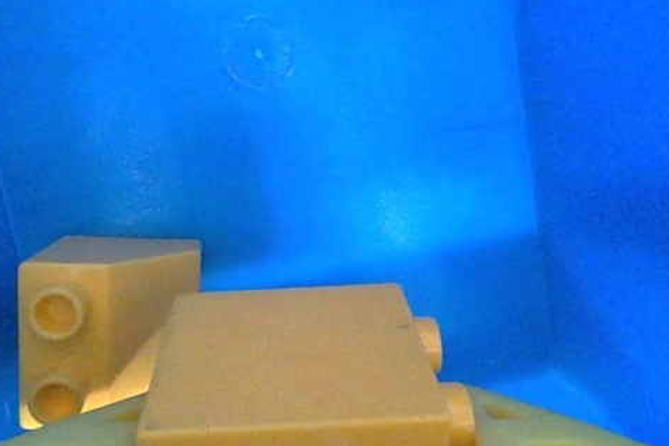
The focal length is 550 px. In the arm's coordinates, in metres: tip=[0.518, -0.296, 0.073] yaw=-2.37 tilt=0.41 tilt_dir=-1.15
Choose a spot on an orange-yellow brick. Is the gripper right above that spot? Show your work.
Orange-yellow brick: pixel (288, 408)
Going straight down, the gripper lands at: (309, 419)
Offset right in the picture ≈ -0.007 m
Offset up in the picture ≈ 0.012 m
Picture right, in the arm's axes = (cos(yaw), sin(yaw)) = (cos(-2.37), sin(-2.37)) = (-0.717, -0.697)
Picture up, in the arm's axes = (-sin(yaw), cos(yaw)) = (0.697, -0.717)
Move = offset right · picture right + offset up · picture up = -0.007 · (-0.717, -0.697) + 0.012 · (0.697, -0.717) = (0.013, -0.004) m
Goal = tip + move = (0.518, -0.296) + (0.013, -0.004) = (0.531, -0.300) m
Distance to move = √(0.013² + (-0.004)²) = 0.014 m
Lined up (within 0.02 m)? 0.014 < 0.02, so yes
